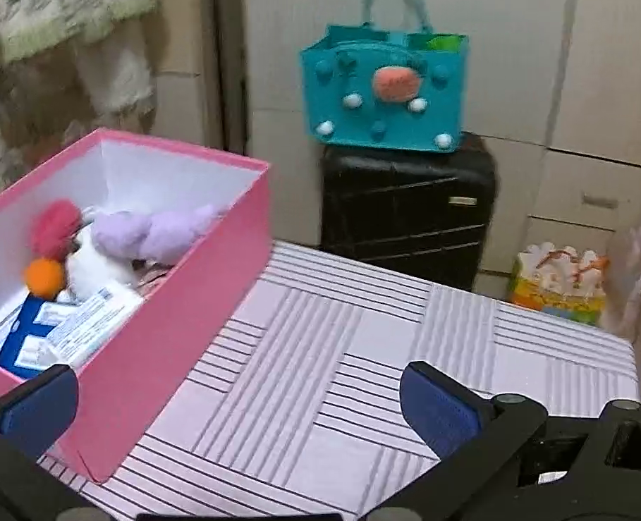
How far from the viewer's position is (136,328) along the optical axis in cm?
31.0

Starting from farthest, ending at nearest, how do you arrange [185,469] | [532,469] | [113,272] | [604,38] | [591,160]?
[591,160], [604,38], [113,272], [185,469], [532,469]

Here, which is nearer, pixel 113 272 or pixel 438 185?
pixel 113 272

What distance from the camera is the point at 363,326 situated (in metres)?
0.462

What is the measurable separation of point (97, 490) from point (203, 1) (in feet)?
3.903

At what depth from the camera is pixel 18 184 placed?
0.417 metres

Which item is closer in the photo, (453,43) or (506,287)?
(453,43)

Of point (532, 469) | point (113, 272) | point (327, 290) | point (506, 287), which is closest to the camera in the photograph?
point (532, 469)

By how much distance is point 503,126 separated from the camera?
3.633ft

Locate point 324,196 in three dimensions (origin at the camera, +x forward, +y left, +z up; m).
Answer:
(1.037, -0.009, 0.126)

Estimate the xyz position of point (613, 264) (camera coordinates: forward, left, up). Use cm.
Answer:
(116.9, -73.9, -1.1)

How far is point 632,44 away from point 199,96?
1.079m

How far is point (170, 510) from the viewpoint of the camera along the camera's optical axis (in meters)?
0.311

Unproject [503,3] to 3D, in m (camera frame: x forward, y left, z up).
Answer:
(0.941, -0.393, 0.516)

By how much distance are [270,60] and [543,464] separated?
1138mm

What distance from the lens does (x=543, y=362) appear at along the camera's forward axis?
0.438 metres

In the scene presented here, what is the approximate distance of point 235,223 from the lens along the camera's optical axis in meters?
0.413

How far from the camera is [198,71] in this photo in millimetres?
1268

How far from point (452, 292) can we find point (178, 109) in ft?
3.551

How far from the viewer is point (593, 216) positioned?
119.4 centimetres

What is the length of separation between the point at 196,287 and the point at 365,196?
2.219 feet

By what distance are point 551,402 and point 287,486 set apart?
229 millimetres

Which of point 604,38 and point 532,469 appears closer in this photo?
point 532,469
